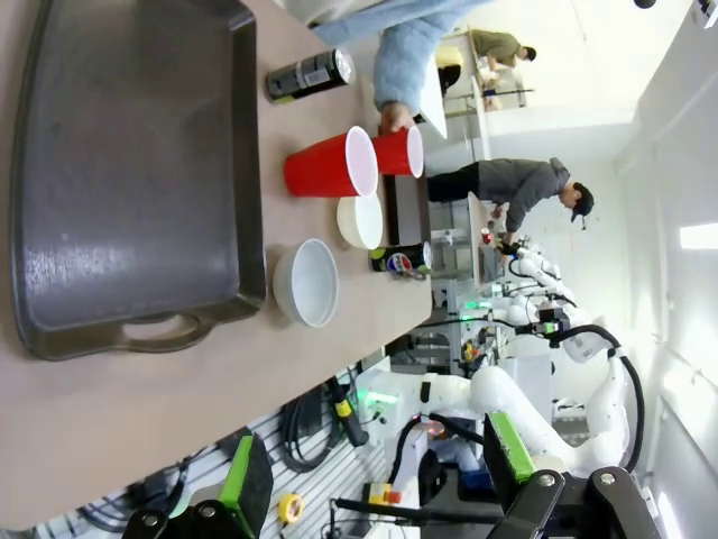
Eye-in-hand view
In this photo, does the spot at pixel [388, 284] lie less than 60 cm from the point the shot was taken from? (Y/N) N.
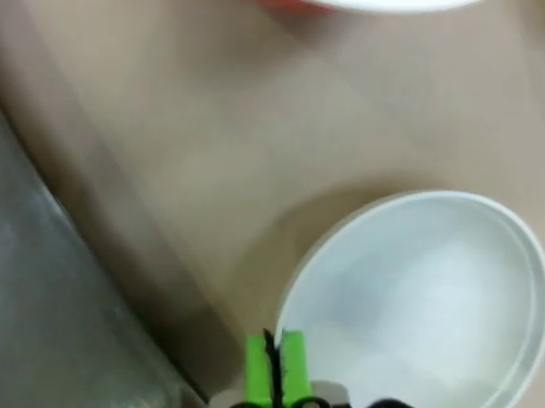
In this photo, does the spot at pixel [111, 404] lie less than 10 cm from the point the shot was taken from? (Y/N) N.
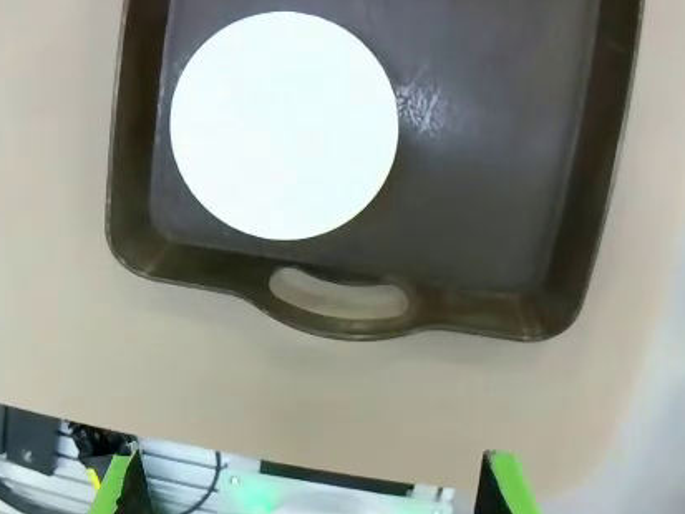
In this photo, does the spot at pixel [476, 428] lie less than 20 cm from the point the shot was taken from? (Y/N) N.
